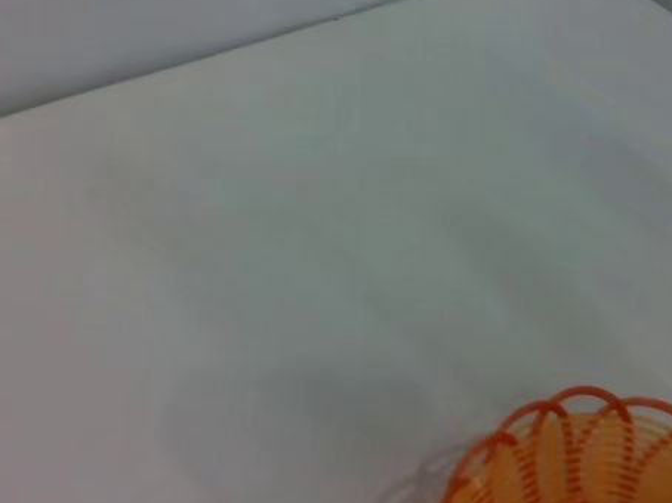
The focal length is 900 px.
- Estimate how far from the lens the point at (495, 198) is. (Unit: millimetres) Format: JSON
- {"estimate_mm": 509}
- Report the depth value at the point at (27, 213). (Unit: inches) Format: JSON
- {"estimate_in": 15.0}
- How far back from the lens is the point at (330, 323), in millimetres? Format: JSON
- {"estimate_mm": 396}
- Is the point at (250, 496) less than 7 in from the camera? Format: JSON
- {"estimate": false}
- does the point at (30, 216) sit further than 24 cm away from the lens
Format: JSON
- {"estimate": true}
